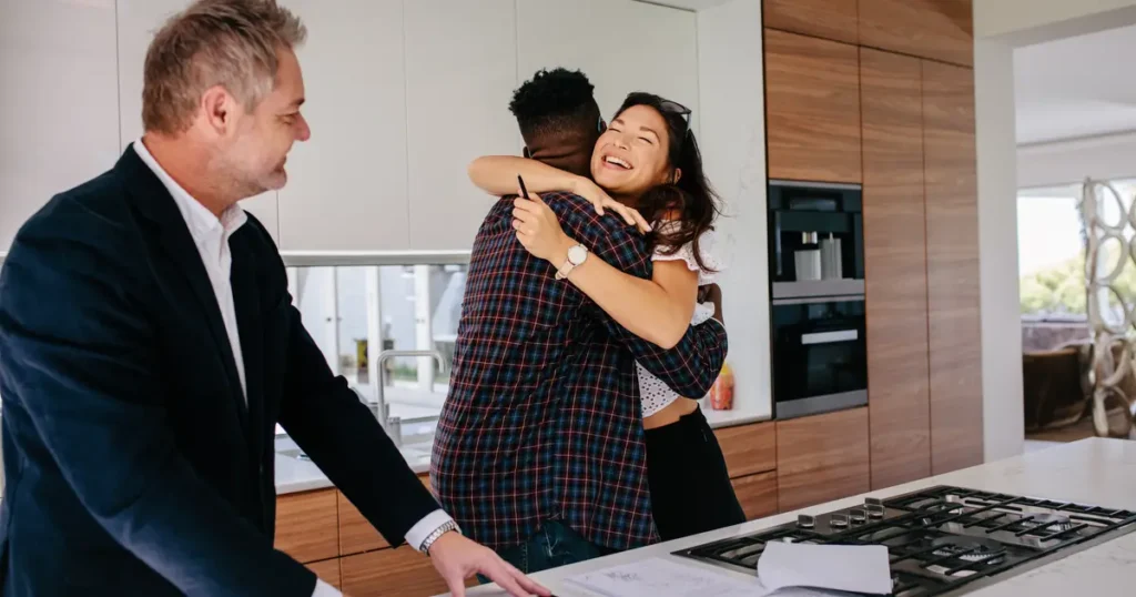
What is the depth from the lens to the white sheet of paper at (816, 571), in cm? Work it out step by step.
Opposite edges: (756, 566), (890, 570)
True size parallel to the image plane: about 18.8 cm
Size in the image = sqrt((890 - 756)^2 + (570 - 566)^2) = 134 px
Focal length: about 990 px
Distance from the camera = focal length * true size / size in the image = 990 * 18.8 / 134 = 138.9 cm
